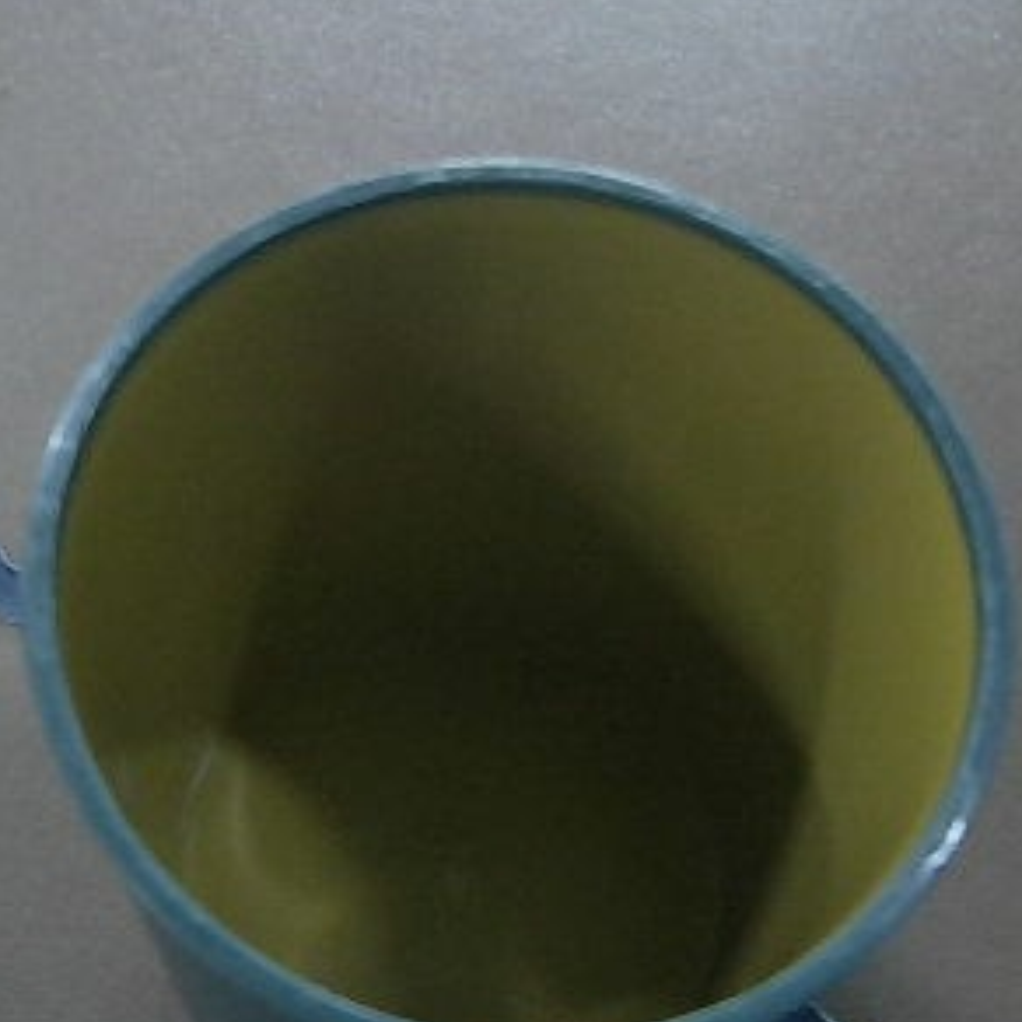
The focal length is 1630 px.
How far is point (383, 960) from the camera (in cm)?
20.7
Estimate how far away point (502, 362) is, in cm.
18.0
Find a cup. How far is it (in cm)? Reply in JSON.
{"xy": [516, 589], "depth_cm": 21.1}
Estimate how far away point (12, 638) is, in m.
0.233
